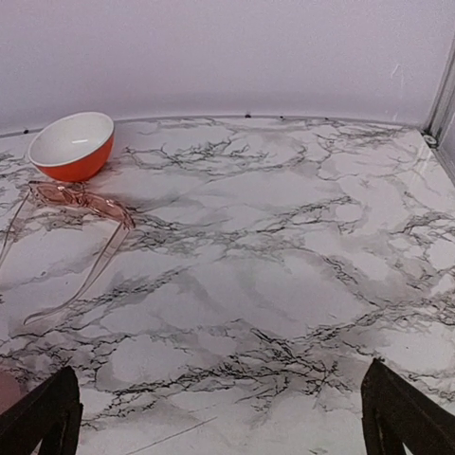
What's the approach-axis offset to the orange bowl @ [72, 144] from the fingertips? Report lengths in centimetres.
36.1 cm.
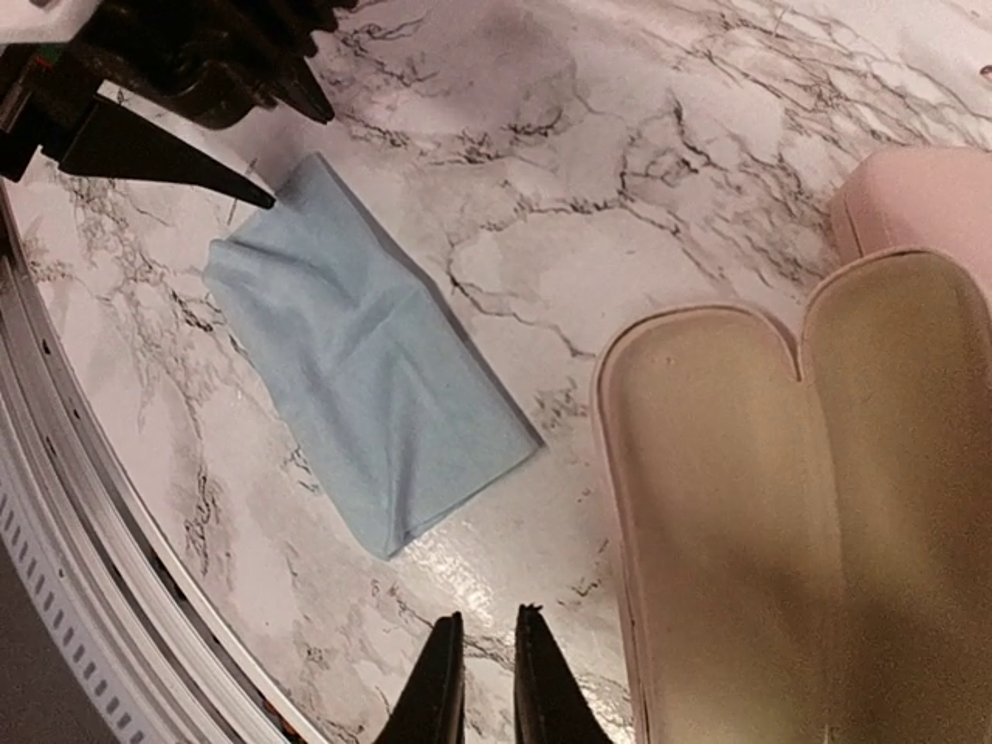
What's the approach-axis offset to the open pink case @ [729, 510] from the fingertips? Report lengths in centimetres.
4.0 cm.
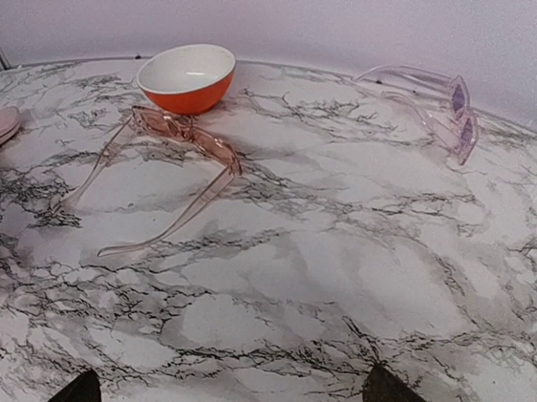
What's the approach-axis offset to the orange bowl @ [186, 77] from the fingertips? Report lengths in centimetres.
37.3 cm.
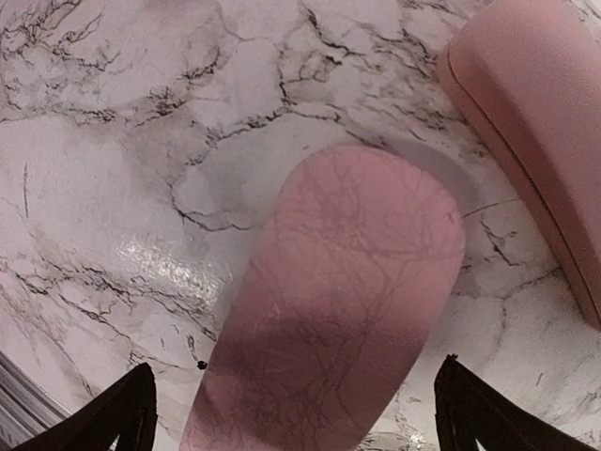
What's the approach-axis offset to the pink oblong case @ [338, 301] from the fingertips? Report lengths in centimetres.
0.9 cm.
